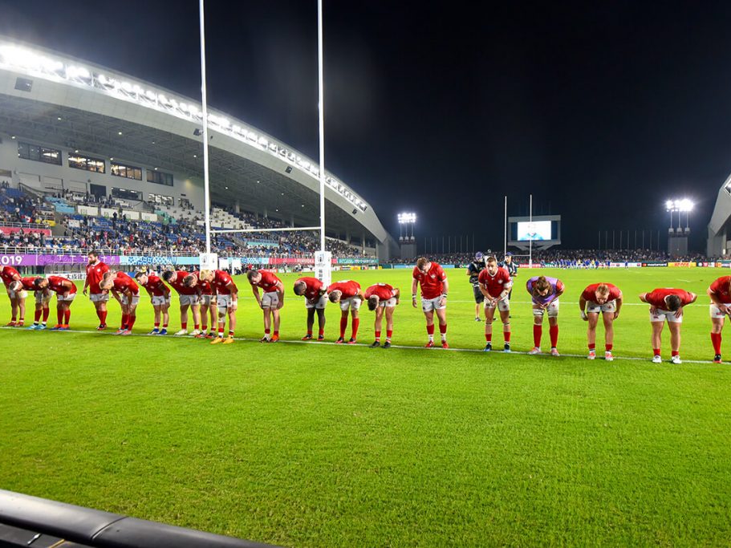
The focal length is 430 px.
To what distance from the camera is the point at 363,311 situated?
14.2 metres

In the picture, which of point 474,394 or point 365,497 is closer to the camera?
point 365,497

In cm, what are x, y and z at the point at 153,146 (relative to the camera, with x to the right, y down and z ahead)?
(-1863, -1122, 3821)

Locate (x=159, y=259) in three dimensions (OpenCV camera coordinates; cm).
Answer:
(-1631, -114, 3436)

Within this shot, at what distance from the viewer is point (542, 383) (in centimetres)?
580

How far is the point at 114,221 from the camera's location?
38930 mm

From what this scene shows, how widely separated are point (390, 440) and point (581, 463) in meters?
1.59

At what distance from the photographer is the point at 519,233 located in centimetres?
7966

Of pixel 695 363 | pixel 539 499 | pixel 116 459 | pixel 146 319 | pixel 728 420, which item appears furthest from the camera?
pixel 146 319

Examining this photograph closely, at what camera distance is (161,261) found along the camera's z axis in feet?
114

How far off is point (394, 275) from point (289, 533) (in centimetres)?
3850

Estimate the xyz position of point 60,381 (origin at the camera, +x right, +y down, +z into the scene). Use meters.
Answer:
(-4.16, 1.47, 5.93)

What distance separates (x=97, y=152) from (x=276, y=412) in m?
44.6

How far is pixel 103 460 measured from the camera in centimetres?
361

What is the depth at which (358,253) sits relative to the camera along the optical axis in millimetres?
79065

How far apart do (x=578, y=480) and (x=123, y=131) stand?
39.9 m

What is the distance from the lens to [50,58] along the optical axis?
27.0 meters

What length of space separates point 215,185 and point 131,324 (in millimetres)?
41966

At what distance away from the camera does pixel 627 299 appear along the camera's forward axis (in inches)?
665

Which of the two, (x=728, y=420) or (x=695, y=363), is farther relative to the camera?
(x=695, y=363)

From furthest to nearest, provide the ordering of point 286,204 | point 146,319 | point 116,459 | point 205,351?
point 286,204
point 146,319
point 205,351
point 116,459

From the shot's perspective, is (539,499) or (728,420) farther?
(728,420)

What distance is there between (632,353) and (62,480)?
8.20 meters
